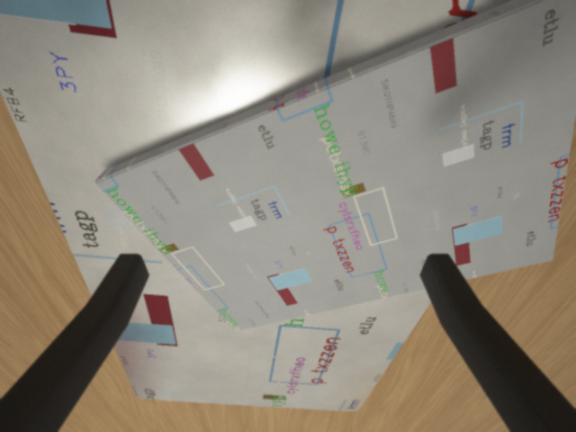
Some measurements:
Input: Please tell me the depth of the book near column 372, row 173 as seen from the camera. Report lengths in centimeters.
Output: Around 16.6 cm.
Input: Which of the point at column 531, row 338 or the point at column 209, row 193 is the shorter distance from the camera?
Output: The point at column 209, row 193.
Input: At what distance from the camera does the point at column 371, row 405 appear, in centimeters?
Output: Around 39.1 cm.
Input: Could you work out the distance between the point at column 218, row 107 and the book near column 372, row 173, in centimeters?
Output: Around 8.4 cm.
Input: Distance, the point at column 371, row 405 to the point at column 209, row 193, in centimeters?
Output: Around 35.7 cm.
